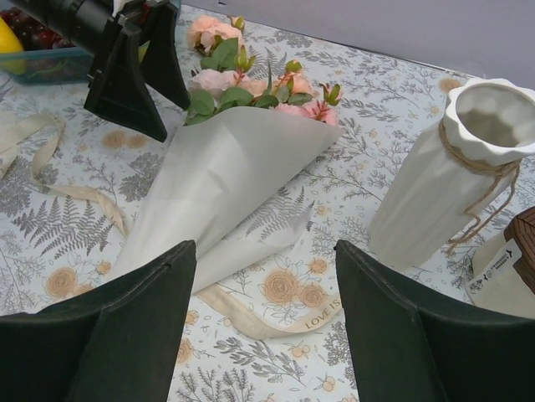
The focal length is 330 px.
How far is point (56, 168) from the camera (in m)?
0.519
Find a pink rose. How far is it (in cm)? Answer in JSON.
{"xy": [203, 23], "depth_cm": 58.5}
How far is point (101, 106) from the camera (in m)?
0.342
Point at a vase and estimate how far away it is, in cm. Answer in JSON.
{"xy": [487, 123], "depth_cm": 25.6}
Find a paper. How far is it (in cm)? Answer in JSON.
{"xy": [227, 162], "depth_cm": 39.0}
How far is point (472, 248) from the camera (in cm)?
42.5
